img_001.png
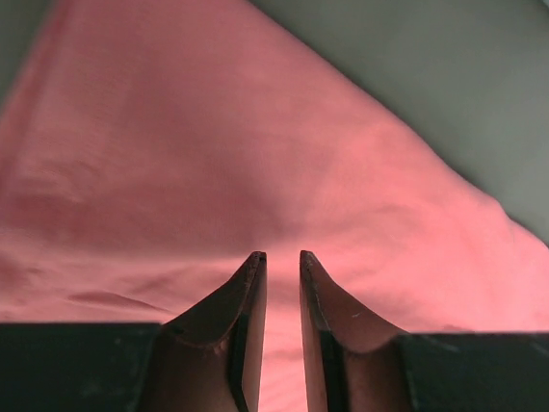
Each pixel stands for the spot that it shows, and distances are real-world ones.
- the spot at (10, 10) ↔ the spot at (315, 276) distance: 4.4 inches
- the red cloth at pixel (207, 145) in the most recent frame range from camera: 5.3 inches
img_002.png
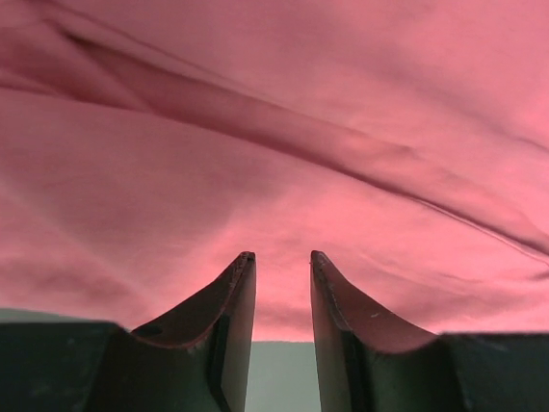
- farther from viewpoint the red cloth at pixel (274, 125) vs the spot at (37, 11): the red cloth at pixel (274, 125)
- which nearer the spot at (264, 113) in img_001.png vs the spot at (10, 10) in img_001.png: the spot at (10, 10) in img_001.png
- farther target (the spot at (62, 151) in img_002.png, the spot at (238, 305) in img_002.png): the spot at (62, 151) in img_002.png
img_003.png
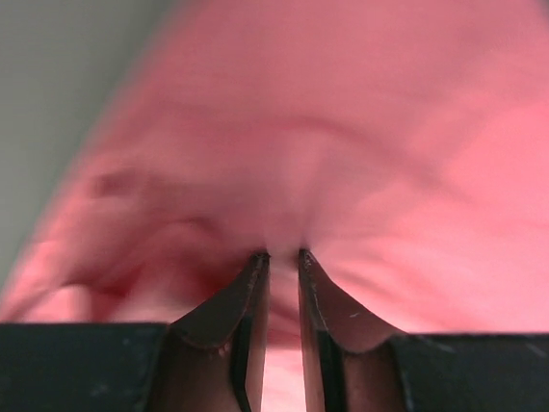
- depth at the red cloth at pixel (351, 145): 4.9 inches
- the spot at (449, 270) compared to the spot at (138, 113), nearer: the spot at (138, 113)
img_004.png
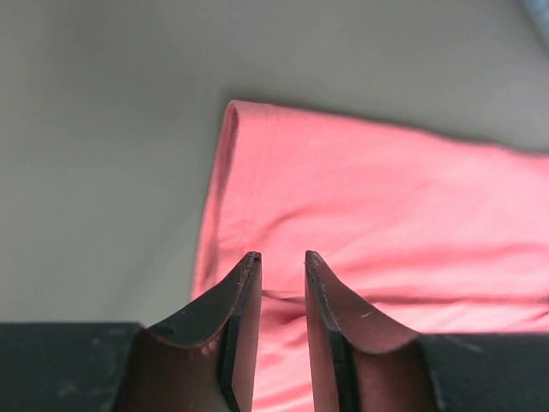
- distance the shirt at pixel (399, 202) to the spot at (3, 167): 9.1 inches
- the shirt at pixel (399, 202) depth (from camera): 10.3 inches
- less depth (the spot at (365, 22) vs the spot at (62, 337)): the spot at (62, 337)
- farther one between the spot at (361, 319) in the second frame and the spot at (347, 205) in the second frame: the spot at (347, 205) in the second frame
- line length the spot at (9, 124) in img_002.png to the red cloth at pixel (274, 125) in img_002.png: 3.6 inches
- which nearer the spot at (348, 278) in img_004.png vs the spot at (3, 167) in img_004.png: the spot at (3, 167) in img_004.png
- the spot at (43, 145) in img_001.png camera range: 4.5 inches
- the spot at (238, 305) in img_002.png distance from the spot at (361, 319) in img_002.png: 1.2 inches
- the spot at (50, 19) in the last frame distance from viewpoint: 6.3 inches
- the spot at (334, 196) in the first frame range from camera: 6.7 inches
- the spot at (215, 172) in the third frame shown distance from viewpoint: 5.0 inches
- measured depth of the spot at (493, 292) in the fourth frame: 13.7 inches
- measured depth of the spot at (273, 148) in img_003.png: 4.8 inches
